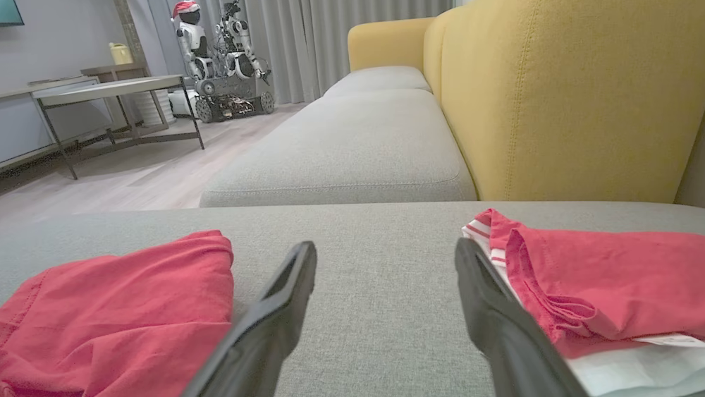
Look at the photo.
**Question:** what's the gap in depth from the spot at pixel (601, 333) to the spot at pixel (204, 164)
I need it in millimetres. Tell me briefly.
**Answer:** 1897 mm behind.

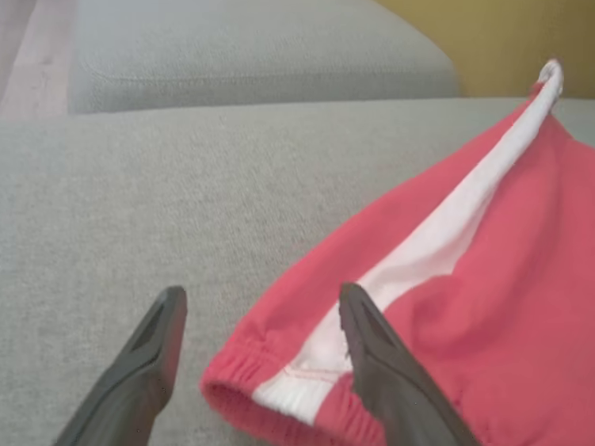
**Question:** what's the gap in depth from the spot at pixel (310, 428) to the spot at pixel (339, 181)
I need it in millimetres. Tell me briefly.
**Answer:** 144 mm behind.

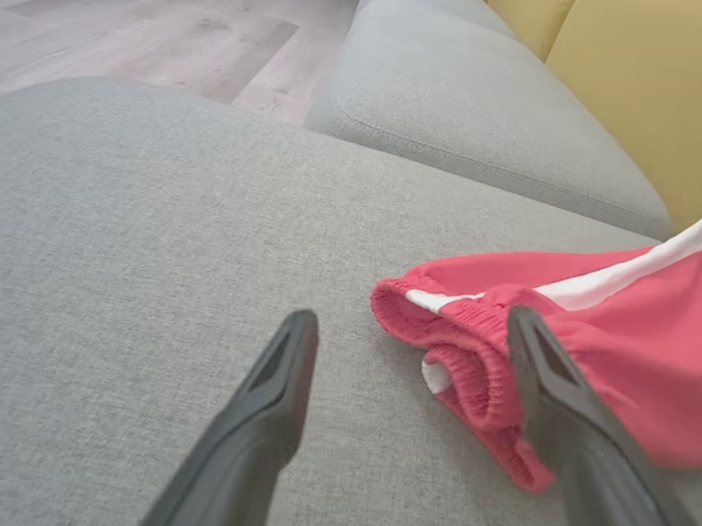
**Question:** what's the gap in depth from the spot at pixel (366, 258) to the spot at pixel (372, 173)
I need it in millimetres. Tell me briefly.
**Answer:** 111 mm behind.

